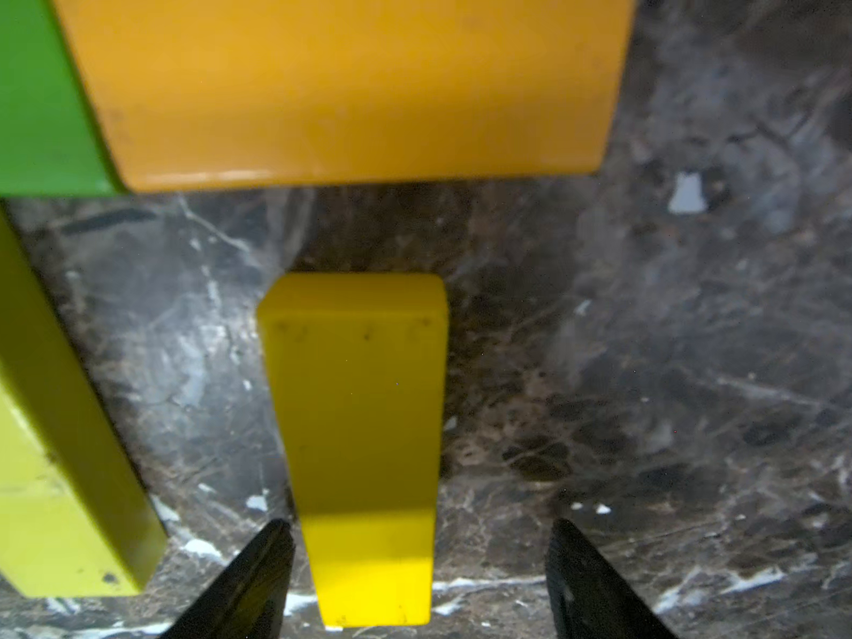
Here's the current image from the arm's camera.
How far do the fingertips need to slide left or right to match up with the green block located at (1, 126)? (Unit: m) Best guess: 0.049m to the left.
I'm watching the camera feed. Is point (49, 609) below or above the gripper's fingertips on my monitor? In the image, point (49, 609) is below the gripper's fingertips.
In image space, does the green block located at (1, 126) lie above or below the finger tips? In the image, the green block located at (1, 126) is above the finger tips.
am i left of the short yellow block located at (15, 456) No.
